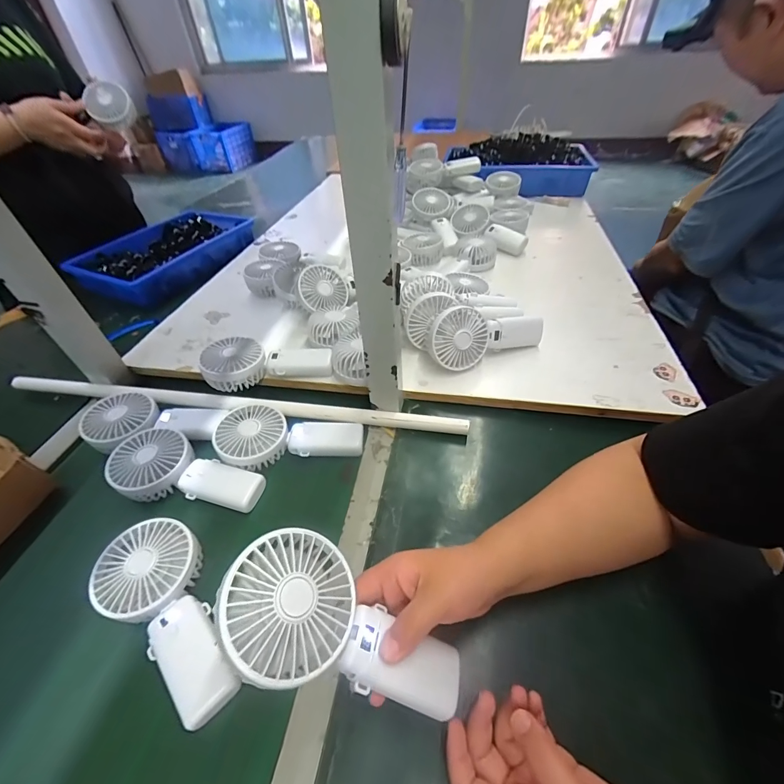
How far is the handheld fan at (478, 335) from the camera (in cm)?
53.1
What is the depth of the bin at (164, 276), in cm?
84.1
